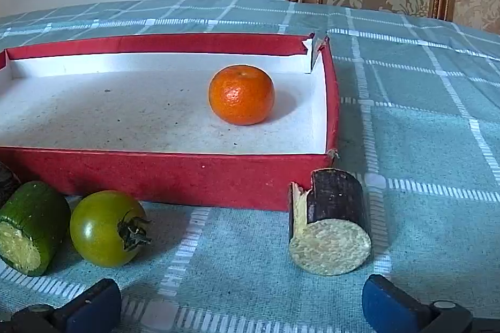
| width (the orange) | 4 centimetres |
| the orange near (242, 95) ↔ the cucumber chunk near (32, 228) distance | 15 centimetres |
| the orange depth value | 25 centimetres |
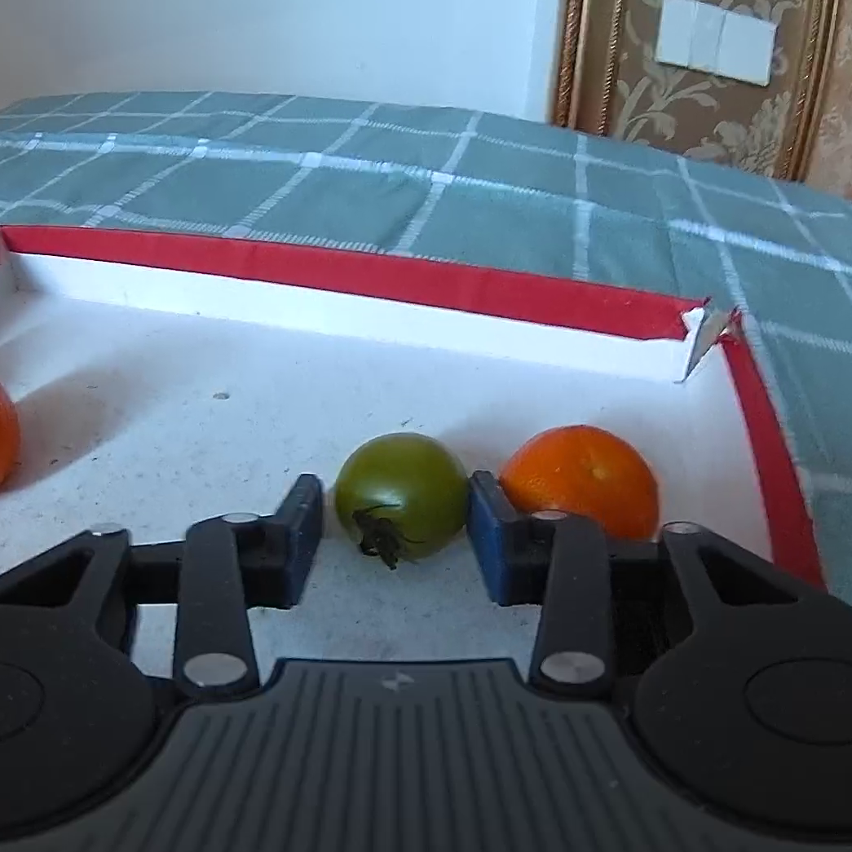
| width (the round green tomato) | 3 centimetres |
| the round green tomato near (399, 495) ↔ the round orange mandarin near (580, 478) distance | 5 centimetres |
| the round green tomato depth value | 13 centimetres |
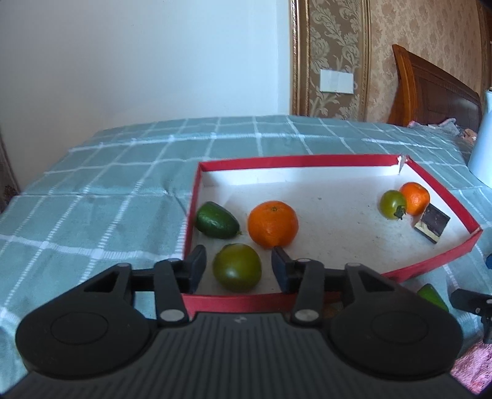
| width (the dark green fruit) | 3 centimetres |
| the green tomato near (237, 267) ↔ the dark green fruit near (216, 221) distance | 6 centimetres |
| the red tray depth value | 30 centimetres |
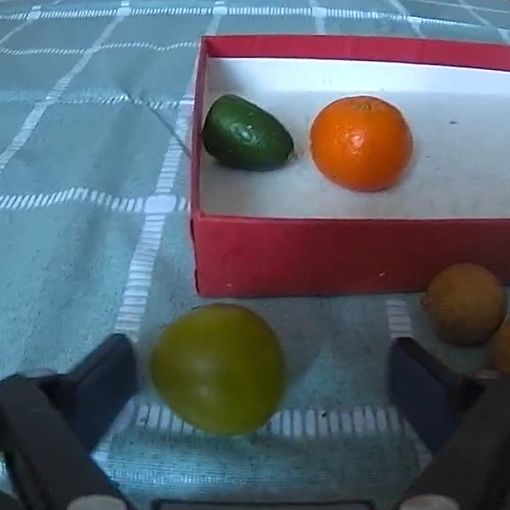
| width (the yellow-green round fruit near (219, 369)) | 4 centimetres |
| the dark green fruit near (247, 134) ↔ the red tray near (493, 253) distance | 12 centimetres |
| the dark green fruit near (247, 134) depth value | 24 centimetres |
